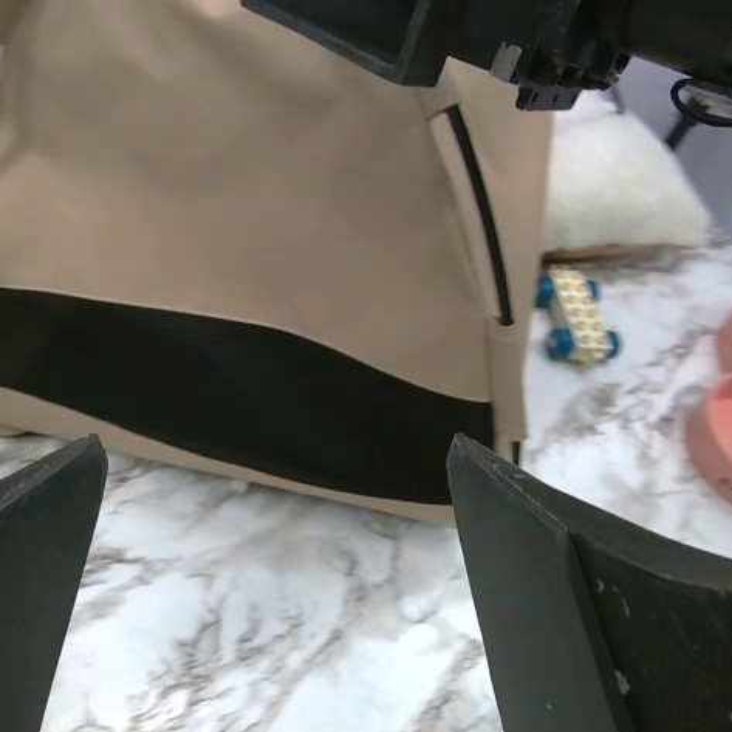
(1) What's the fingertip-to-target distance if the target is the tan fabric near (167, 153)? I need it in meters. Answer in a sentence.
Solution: The gap between the jaw tips and the tan fabric near (167, 153) is about 0.218 meters.
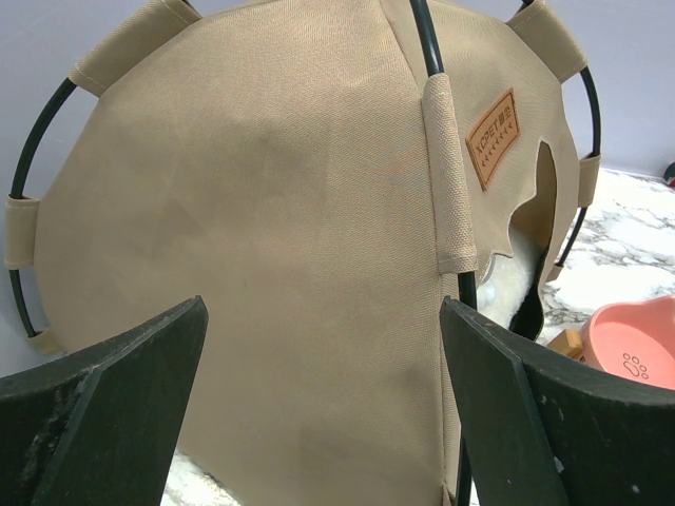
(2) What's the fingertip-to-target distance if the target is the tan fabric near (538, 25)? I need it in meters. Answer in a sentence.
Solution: The gap between the jaw tips and the tan fabric near (538, 25) is about 0.224 meters.
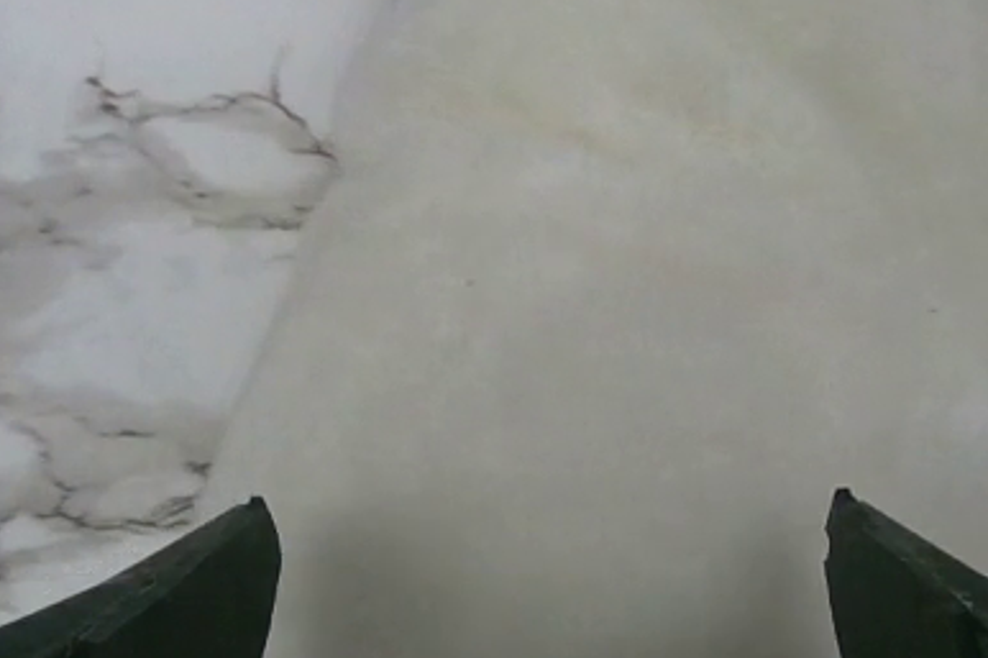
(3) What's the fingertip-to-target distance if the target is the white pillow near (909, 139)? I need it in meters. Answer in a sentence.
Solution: The gap between the jaw tips and the white pillow near (909, 139) is about 0.116 meters.
